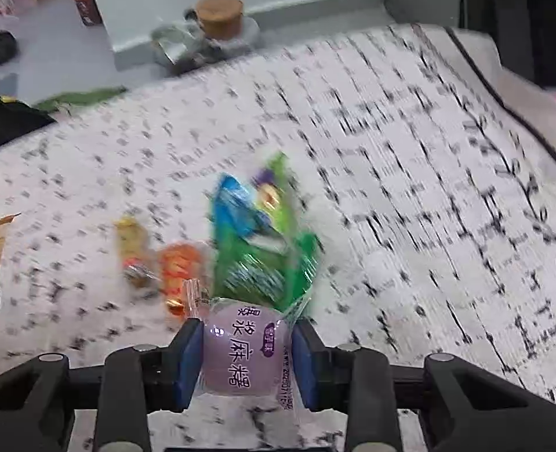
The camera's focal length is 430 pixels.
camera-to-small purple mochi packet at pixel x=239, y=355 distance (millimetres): 125
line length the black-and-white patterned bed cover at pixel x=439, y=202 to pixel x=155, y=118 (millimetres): 242
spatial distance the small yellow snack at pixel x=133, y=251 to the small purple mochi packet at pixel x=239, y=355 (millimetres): 161
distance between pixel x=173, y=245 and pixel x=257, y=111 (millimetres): 133
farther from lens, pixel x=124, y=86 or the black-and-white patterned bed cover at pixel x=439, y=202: pixel x=124, y=86
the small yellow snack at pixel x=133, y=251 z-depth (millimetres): 263
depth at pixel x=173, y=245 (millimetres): 260
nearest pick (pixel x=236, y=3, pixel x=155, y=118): pixel x=155, y=118
